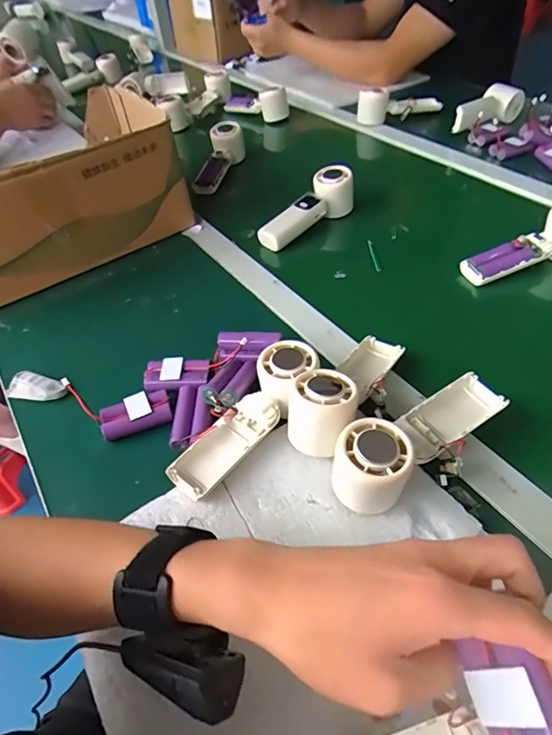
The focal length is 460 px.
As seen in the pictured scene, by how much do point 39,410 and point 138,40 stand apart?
1444 millimetres

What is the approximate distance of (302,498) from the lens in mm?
375

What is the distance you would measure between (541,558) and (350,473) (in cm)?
16.3

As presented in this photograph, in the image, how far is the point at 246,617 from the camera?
0.688 feet

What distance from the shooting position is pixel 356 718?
279mm

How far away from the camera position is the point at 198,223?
0.697m

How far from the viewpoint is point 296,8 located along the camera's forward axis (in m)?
1.149

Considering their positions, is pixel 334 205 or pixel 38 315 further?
pixel 334 205

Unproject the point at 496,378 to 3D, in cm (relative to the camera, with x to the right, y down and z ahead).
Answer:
(28.9, 1.4, 61.0)

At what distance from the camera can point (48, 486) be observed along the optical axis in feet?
1.478

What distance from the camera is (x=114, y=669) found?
1.017ft

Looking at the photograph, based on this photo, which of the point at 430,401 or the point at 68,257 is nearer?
the point at 430,401

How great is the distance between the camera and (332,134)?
3.107ft

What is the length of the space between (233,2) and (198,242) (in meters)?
0.954

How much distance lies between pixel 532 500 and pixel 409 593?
234mm

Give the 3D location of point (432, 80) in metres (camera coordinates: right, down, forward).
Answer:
(0.357, -0.655, 1.059)

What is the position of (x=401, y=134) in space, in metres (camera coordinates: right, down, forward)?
(0.242, -0.449, 0.894)

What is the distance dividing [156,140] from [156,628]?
54.7cm

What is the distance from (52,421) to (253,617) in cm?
33.4

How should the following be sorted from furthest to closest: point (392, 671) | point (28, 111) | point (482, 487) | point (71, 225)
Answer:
point (28, 111)
point (71, 225)
point (482, 487)
point (392, 671)

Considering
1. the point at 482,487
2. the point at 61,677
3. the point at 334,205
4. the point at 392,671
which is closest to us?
the point at 392,671

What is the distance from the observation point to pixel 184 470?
1.277ft

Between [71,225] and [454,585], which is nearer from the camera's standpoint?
[454,585]
